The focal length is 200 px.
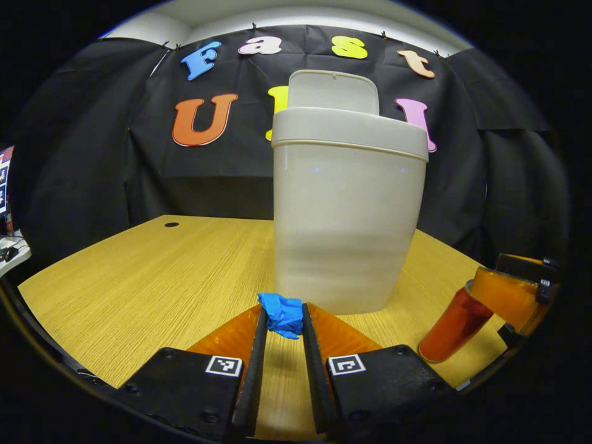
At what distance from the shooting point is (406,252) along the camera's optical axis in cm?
22.0

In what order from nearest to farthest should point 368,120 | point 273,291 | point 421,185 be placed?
point 368,120
point 421,185
point 273,291

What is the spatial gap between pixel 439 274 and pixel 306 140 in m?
0.414

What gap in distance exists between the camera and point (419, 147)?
186 millimetres

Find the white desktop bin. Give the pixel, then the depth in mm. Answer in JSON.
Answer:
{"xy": [348, 216], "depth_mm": 204}

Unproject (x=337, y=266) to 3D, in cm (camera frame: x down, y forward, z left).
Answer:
(5.8, 22.2, -4.8)

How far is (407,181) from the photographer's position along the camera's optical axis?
0.195 metres

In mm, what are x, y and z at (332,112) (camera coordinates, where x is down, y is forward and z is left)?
(-129, 174, -39)

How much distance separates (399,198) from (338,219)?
0.077 meters

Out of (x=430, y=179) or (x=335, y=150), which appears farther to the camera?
(x=430, y=179)

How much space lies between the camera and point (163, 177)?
0.701 m

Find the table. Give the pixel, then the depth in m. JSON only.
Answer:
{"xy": [140, 277], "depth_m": 0.267}

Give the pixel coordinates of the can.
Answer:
(451, 327)

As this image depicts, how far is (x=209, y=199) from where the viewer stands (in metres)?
0.726

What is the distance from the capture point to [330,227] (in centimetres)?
20.8

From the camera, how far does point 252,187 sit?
715 mm

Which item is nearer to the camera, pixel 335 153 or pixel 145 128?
pixel 335 153

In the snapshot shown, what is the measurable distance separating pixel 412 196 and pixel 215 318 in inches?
11.92

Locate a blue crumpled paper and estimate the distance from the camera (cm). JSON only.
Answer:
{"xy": [282, 314], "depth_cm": 12.5}

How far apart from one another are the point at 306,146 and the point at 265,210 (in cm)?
56.9

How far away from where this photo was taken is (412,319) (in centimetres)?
22.0
